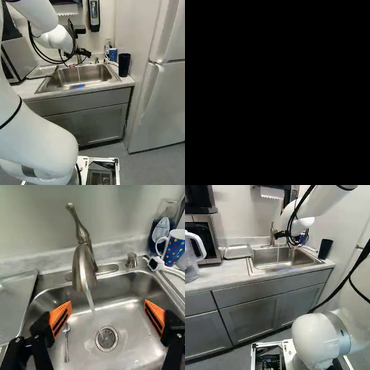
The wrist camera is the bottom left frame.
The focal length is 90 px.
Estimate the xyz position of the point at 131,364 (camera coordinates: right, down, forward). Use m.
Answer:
(0.161, 0.363, 0.344)

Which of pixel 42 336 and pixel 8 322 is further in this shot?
pixel 8 322

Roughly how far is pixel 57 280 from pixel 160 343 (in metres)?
0.553

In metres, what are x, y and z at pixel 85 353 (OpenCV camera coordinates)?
(-0.032, 0.349, 0.414)

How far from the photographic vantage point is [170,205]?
0.991ft

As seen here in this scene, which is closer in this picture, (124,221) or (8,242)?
(124,221)

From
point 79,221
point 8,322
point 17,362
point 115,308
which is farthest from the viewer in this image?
point 115,308

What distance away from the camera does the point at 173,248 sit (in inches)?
12.49

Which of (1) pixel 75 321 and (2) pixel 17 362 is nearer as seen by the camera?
(2) pixel 17 362

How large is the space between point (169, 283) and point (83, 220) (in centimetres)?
43.2

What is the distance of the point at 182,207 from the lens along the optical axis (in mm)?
326

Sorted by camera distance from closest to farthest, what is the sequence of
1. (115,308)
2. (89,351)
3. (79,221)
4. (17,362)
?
1. (17,362)
2. (79,221)
3. (89,351)
4. (115,308)

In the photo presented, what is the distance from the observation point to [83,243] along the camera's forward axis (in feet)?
1.082

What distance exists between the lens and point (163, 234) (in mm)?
355

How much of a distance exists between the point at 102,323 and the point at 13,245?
534 mm

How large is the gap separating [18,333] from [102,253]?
452 mm

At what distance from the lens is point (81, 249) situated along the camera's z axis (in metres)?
0.210

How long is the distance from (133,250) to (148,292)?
235mm

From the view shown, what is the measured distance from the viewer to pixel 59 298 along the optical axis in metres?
0.458

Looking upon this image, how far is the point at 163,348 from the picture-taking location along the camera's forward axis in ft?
1.102

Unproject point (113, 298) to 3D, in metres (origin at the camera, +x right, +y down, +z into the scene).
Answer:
(0.122, 0.121, 0.508)

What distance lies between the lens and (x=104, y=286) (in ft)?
1.472

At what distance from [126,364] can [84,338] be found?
216 millimetres
